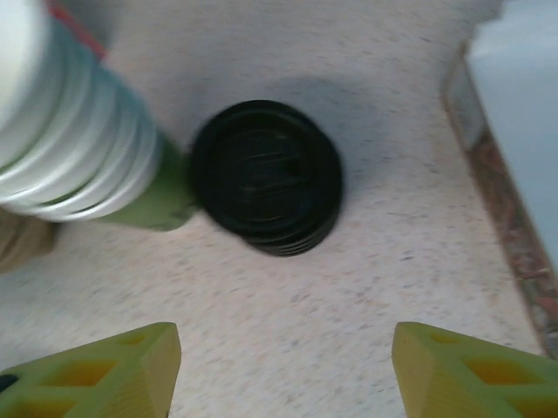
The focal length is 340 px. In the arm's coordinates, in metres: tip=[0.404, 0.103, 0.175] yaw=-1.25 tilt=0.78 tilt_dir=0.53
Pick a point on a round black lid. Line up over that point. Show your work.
Round black lid: at (266, 178)
Spot straight below the gripper: (331, 324)
Error right in the picture: about -0.033 m
Error up in the picture: about 0.092 m
Picture right, in the arm's axes = (cos(yaw), sin(yaw)) = (cos(-1.25), sin(-1.25)) = (0.315, -0.949)
Picture up, in the arm's axes = (-sin(yaw), cos(yaw)) = (0.949, 0.315)
Move = error right * picture right + error up * picture up = -0.033 * (0.315, -0.949) + 0.092 * (0.949, 0.315) = (0.077, 0.060) m
Goal = tip + move = (0.404, 0.103) + (0.077, 0.060) = (0.481, 0.163) m
Length of the move = sqrt(0.077^2 + 0.060^2) = 0.098 m
Lined up before the move (within 0.02 m)? 0.098 >= 0.02, so no
